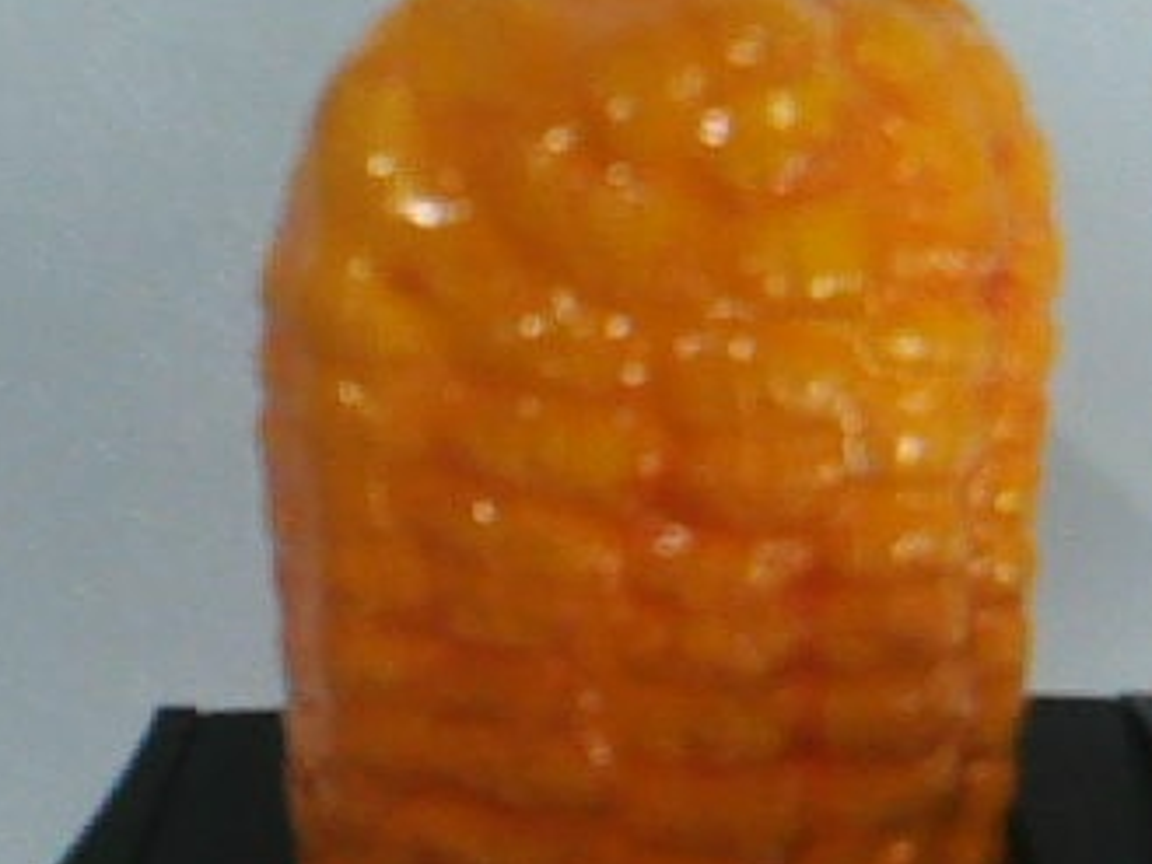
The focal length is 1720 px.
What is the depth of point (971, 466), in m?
0.085
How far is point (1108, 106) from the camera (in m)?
0.171
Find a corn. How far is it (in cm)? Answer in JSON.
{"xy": [663, 271], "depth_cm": 7.9}
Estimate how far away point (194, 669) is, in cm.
18.0
